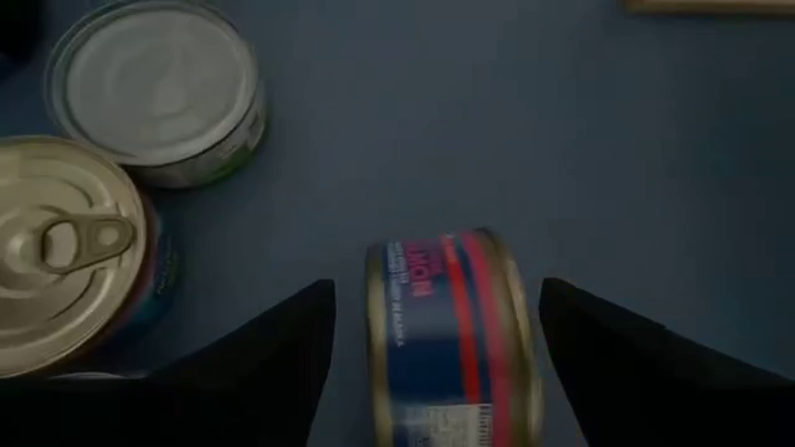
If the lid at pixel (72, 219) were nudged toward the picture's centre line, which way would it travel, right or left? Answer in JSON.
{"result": "right"}
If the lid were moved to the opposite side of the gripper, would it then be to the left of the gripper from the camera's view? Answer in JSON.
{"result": "no"}
